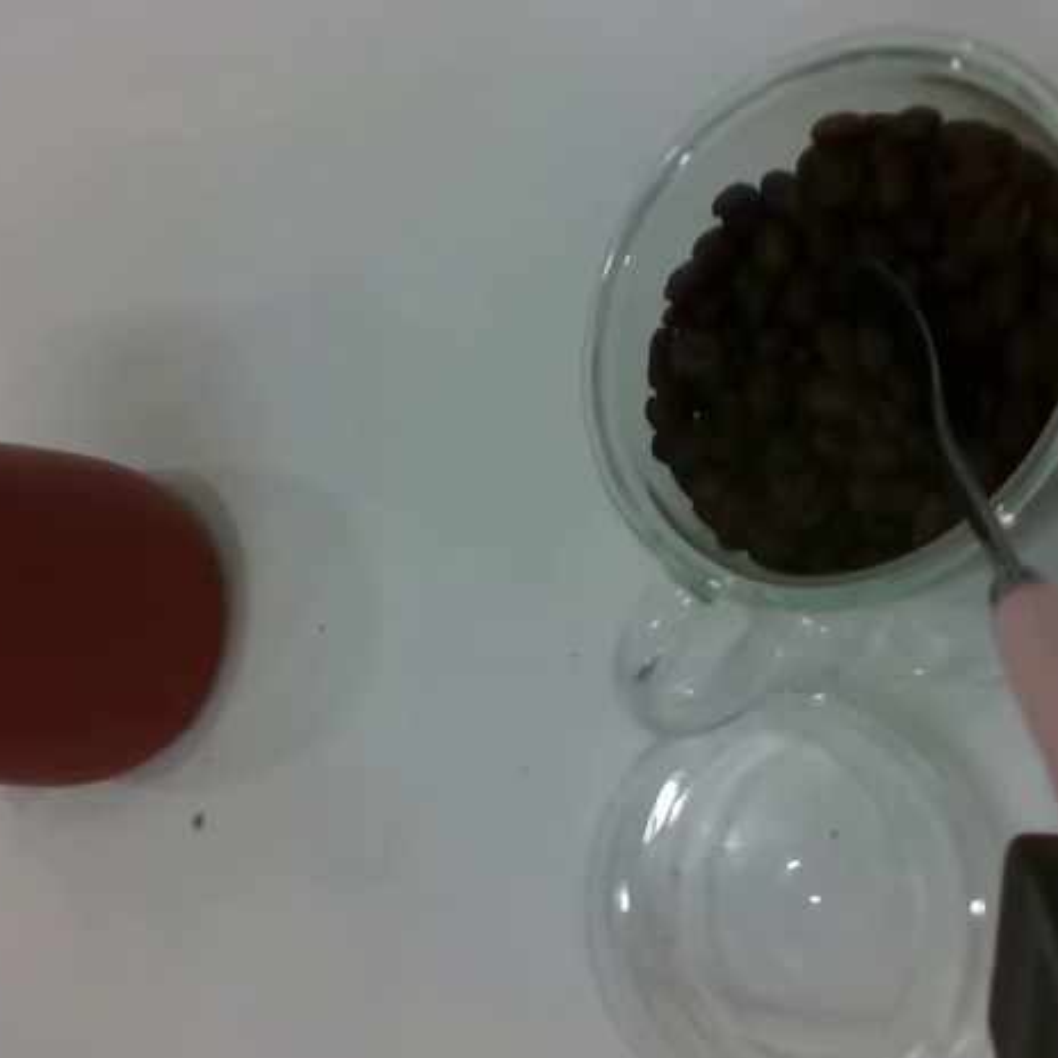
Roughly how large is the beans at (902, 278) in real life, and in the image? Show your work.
True size ~ 7.4 cm
Edge pixels: (736, 551), (998, 123)
Size in the image = sqrt((998 - 736)**2 + (551 - 123)**2) = 502 px
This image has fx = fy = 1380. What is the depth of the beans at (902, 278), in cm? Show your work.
Distance = focal length * true size / size in the image = 1380 * 7.4 / 502 = 20.3 cm
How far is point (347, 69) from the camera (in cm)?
39.7
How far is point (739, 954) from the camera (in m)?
0.287
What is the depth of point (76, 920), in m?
0.411
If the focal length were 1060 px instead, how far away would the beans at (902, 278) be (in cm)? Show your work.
Distance = focal length * true size / size in the image = 1060 * 7.4 / 502 = 15.6 cm
